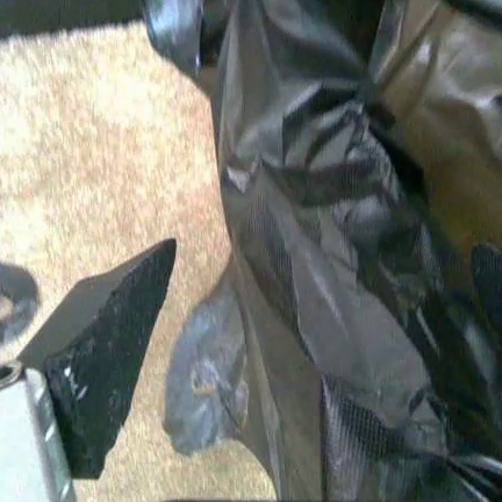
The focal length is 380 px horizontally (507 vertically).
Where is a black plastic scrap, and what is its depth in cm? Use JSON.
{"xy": [88, 349], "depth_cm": 8.1}
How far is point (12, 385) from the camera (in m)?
0.069
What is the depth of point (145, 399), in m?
0.346
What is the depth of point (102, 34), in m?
0.414
